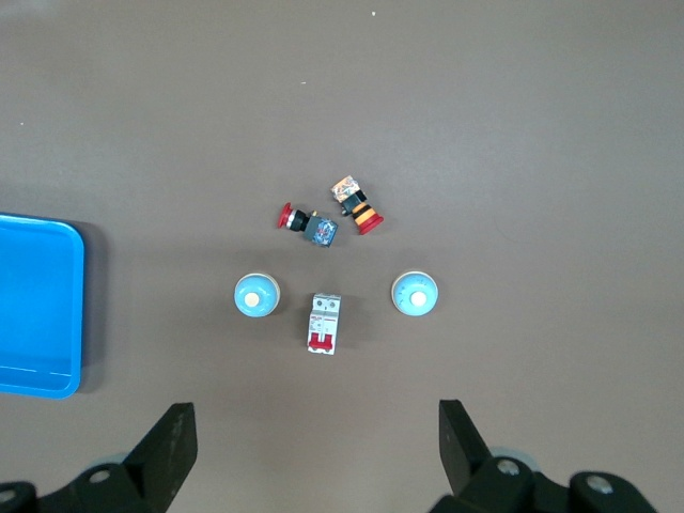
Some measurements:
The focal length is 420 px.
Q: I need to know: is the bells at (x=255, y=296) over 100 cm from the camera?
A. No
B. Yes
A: A.
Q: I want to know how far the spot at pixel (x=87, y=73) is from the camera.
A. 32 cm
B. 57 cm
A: B.
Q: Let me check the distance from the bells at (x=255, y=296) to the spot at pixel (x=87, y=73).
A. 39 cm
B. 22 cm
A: A.
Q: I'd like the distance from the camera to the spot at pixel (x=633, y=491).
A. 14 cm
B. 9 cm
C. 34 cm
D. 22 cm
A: B.
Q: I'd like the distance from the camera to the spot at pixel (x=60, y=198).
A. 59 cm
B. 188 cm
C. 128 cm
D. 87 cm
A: A.
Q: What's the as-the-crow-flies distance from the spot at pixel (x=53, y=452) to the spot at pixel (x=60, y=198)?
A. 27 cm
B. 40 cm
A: B.
